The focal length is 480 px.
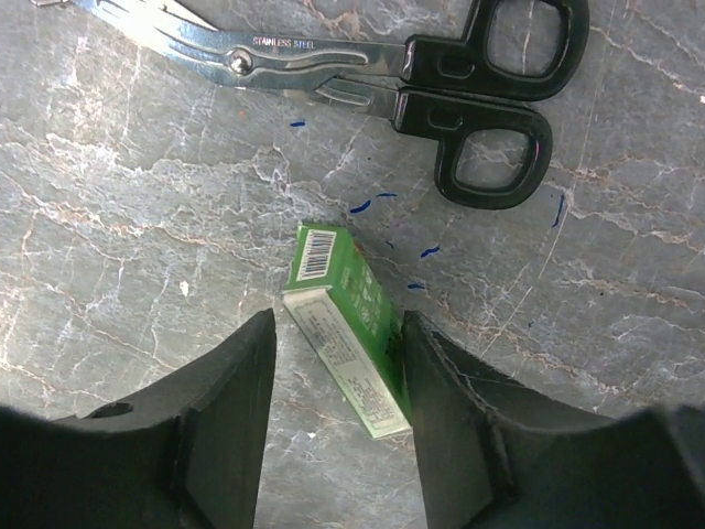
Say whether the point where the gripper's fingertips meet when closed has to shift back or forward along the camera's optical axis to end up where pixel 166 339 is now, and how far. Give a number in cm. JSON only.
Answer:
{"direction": "forward", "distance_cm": 2.0}

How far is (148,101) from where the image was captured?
133mm

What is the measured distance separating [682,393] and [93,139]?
9.09 inches

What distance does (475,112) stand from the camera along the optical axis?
133 mm

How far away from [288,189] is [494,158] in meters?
0.063

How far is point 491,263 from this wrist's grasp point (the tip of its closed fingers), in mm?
55

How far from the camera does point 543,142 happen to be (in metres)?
0.138

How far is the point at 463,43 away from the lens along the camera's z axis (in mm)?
126

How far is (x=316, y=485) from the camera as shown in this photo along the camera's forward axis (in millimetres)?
205

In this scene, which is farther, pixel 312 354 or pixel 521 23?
pixel 312 354

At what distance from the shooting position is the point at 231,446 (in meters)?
0.090

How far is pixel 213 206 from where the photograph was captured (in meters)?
0.148

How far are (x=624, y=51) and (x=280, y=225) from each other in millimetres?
110

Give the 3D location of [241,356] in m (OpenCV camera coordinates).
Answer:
(-0.024, 0.020, 0.102)

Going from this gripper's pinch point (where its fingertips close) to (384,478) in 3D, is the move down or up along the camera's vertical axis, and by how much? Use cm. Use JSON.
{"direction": "down", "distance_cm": 7.5}

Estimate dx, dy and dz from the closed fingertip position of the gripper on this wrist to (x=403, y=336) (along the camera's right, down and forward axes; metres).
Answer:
(0.021, 0.006, 0.005)

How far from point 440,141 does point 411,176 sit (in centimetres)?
1.4

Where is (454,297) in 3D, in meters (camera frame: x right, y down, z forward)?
(0.035, 0.011, 0.166)

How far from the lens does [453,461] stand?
0.083m

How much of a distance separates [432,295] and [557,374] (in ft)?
0.204

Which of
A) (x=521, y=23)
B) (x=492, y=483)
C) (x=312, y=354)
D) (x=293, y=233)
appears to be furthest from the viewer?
(x=312, y=354)

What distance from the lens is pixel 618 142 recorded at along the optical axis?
0.144 m

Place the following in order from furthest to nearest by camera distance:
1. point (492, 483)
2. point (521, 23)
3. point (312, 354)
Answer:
point (312, 354), point (521, 23), point (492, 483)

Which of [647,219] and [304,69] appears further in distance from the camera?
[647,219]

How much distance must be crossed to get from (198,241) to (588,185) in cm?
12.5

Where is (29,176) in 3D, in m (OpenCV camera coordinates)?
(-0.098, -0.027, 0.141)

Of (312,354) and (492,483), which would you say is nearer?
(492,483)
